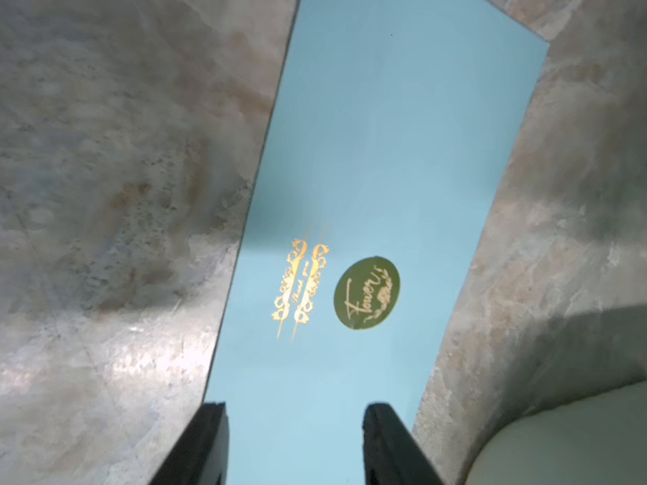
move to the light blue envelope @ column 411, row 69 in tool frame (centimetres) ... right by 4, up by 8, forward by 7
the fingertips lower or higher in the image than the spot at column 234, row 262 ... lower
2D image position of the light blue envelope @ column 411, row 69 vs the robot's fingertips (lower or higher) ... higher
